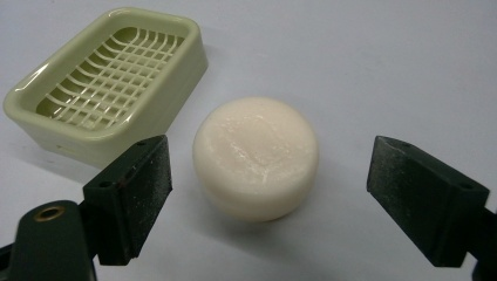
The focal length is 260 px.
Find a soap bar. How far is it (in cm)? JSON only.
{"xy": [256, 158], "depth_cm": 12.0}
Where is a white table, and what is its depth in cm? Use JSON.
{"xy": [380, 64], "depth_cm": 21.1}
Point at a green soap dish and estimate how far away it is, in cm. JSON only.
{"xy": [108, 80], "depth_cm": 17.9}
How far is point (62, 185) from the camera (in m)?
0.15
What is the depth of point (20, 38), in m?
0.24
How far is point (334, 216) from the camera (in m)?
0.14
